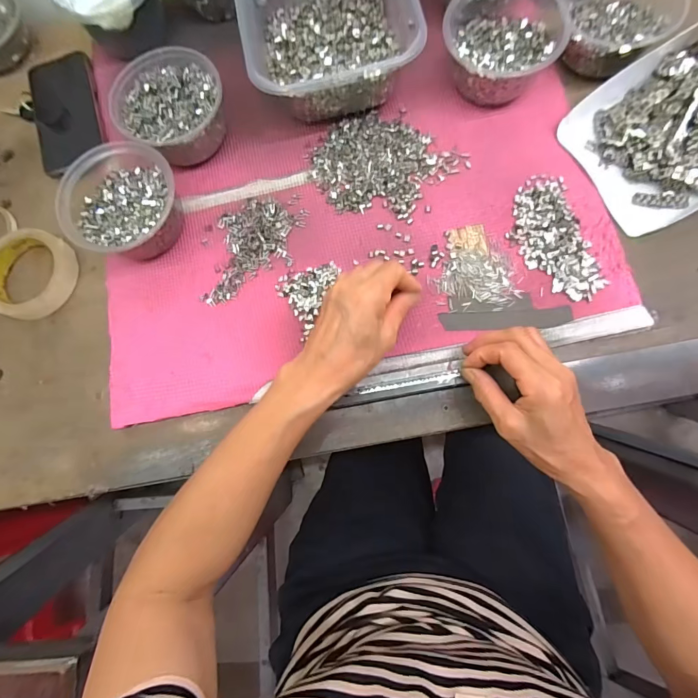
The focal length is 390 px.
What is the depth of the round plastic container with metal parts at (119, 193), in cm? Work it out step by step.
Edge pixels: (55, 203), (181, 204)
True size ≈ 13.1 cm
Size in the image = √((181 - 55)² + (204 - 203)²) = 126 px
Depth = focal length · true size / size in the image = 390 · 13.1 / 126 = 40.5 cm
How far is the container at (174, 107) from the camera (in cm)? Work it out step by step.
Edge pixels: (173, 46), (173, 166)
True size ≈ 13.0 cm
Size in the image = 166 - 46 = 120 px
Depth = focal length · true size / size in the image = 390 · 13.0 / 120 = 42.2 cm
